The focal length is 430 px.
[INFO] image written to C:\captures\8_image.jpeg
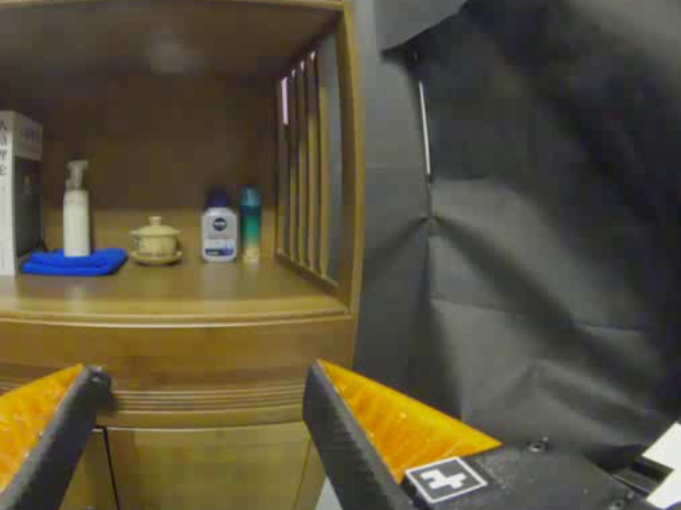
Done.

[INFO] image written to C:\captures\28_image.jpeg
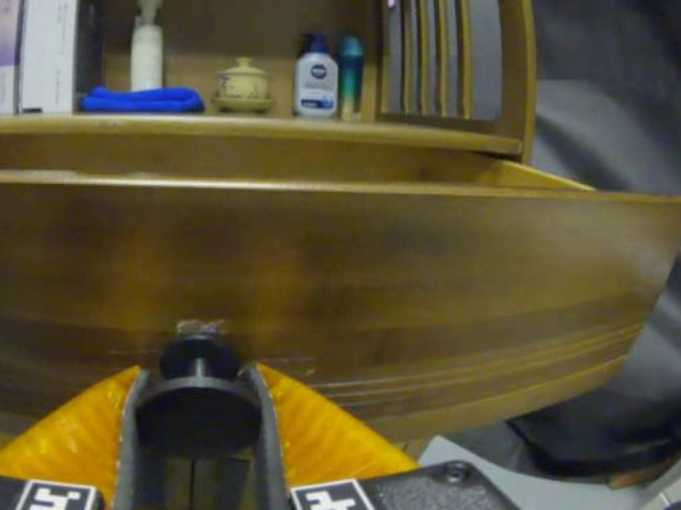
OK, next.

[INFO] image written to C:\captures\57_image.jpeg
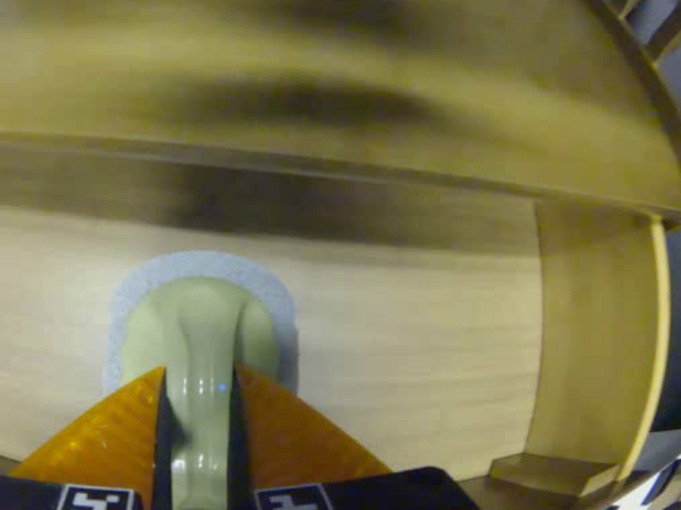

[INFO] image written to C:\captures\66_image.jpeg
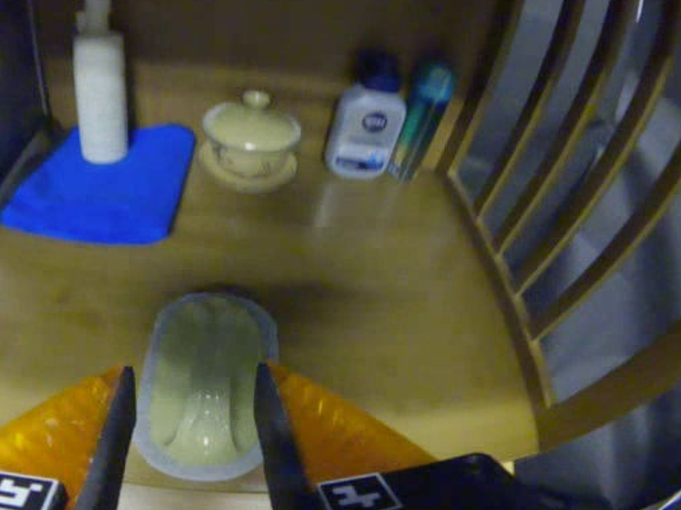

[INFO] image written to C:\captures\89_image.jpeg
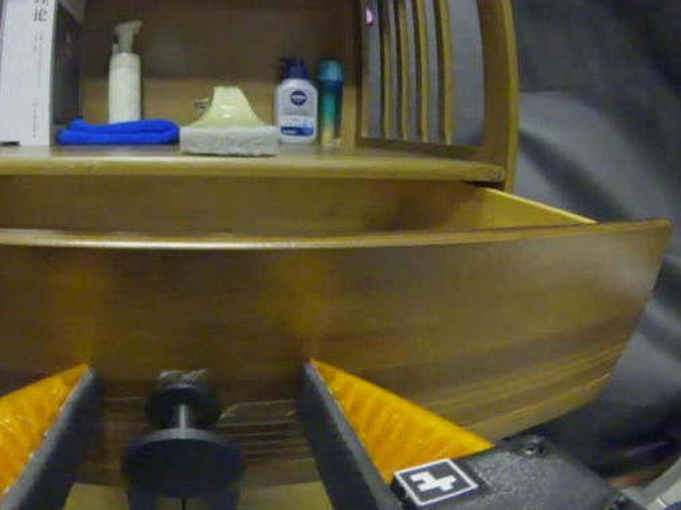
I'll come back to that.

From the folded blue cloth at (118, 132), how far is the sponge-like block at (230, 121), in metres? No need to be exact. Somewhere around 0.21 m.
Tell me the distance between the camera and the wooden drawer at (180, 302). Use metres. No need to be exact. Roughly 0.14 m from the viewpoint.
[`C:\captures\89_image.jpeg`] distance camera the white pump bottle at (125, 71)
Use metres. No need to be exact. Its depth is about 0.47 m.
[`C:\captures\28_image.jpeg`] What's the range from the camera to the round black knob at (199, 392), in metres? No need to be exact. Roughly 0.11 m.
